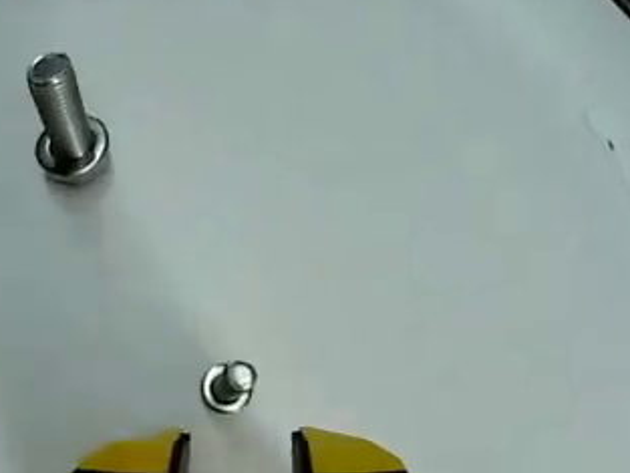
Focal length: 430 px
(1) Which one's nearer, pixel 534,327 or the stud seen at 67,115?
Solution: stud seen at 67,115
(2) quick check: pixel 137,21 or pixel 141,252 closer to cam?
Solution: pixel 141,252
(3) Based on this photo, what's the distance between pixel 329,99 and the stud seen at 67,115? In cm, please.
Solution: 14.8
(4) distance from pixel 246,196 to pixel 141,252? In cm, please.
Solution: 5.6
